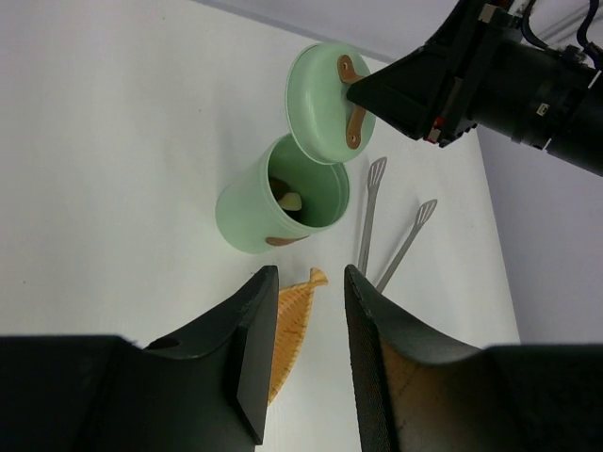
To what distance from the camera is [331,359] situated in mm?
524

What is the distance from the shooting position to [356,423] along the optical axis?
0.521m

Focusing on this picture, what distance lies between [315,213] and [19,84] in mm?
360

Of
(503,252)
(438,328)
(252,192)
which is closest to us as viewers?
(252,192)

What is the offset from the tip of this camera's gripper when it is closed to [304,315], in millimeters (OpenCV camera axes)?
(-3, 96, 325)

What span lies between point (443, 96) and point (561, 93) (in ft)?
0.229

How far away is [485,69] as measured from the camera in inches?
9.15

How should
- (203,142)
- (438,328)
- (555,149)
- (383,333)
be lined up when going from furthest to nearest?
1. (438,328)
2. (203,142)
3. (555,149)
4. (383,333)

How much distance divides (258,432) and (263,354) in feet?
0.064

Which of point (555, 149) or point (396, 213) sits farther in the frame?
point (396, 213)

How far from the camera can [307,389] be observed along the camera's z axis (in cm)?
49.6

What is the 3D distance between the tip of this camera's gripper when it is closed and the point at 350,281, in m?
0.029

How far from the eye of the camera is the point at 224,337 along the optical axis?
3.07 inches

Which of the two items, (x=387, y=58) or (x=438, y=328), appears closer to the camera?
(x=438, y=328)

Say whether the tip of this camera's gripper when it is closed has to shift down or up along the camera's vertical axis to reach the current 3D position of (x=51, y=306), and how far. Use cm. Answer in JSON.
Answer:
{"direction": "down", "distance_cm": 6.3}

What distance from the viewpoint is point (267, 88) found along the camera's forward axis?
0.575m

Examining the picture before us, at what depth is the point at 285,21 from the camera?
64.0cm

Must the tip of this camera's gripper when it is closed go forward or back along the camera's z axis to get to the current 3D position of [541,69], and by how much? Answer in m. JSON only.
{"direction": "forward", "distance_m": 0.079}

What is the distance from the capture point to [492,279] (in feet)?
2.489

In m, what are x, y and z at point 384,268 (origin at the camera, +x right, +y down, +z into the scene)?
(0.131, 0.070, 0.613)

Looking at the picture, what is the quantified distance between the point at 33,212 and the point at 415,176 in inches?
23.60

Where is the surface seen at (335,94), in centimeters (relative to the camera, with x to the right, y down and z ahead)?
(2.6, -11.6, 32.3)

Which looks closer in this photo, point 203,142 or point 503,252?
point 203,142

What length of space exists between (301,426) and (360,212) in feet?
1.084

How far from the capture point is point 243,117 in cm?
54.2

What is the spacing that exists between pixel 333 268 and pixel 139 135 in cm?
32.4

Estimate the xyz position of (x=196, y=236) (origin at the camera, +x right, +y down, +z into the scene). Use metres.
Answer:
(-0.139, 0.013, 0.466)
